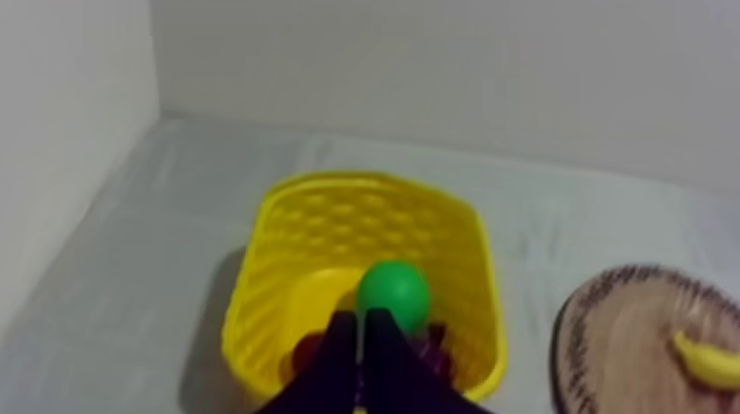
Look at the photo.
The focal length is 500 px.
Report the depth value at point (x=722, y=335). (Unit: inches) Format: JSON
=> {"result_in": 17.3}
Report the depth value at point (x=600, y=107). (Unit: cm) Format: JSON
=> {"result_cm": 62.7}
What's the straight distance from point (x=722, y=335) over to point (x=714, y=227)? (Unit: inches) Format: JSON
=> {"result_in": 8.7}
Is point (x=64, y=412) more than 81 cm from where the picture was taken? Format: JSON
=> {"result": false}
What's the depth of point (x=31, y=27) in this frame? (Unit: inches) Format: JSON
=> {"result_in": 14.0}
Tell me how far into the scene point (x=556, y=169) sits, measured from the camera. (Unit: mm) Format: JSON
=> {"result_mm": 673}
